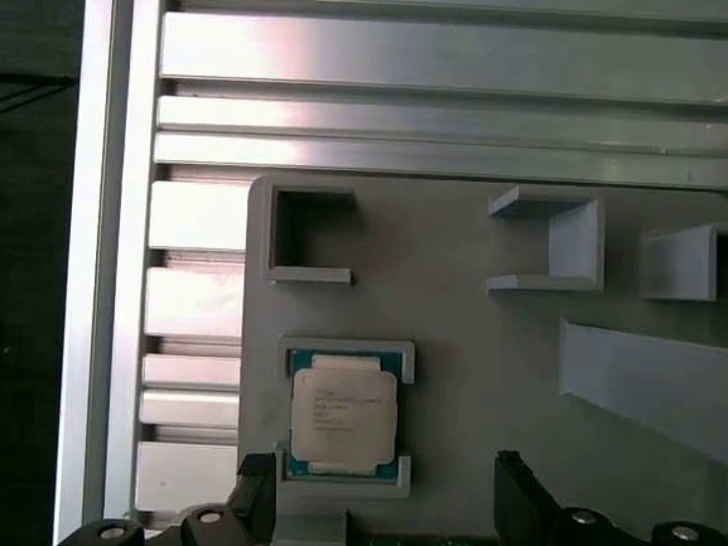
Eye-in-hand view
- farther from camera: point <540, 44> or point <704, 356>?
- Point <540, 44> is the more distant one.
- Let me know the depth of point <76, 477>. A rough figure will do.
- It's roughly 9 inches from the lens.
- how about the cpu at <343, 416>, is it farther than 6 inches from the camera
Reply YES or NO.
- YES
- Work out how far point <414, 0> is from the camera's viewpoint. A rough figure will do.
- The camera is 9 inches from point <414, 0>.
- From where this photo was taken, how far away is point <232, 218>? A rough figure will do.
- It's roughly 9 inches from the lens.
- What's the length of the vector from point <540, 44> to the cpu at <343, 416>? A rough figure will do.
- Best guess: 8 inches.
- At what distance from the camera does point <199, 57> appear? A rough figure will do.
- Point <199, 57> sits about 9 inches away.
